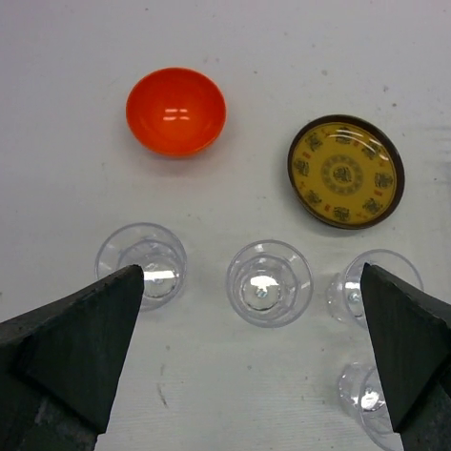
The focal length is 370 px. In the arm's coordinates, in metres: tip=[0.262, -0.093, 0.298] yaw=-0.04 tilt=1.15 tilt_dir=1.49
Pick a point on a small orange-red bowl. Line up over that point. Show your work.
Small orange-red bowl: at (175, 110)
Spot straight below the gripper: (233, 328)
Offset right in the image ~ -0.077 m
Offset up in the image ~ 0.255 m
Image right, in the arm's axes = (cos(yaw), sin(yaw)) = (cos(-0.04), sin(-0.04)) = (0.999, -0.040)
Image up, in the arm's axes = (-sin(yaw), cos(yaw)) = (0.040, 0.999)
Move = offset right * image right + offset up * image up = -0.077 * (0.999, -0.040) + 0.255 * (0.040, 0.999) = (-0.067, 0.258) m
Target = tip + move = (0.262, -0.093) + (-0.067, 0.258) = (0.195, 0.165) m
Distance to move = sqrt((-0.067)**2 + 0.258**2) = 0.267 m
Lined up before the move (within 0.02 m)? 0.267 >= 0.02, so no
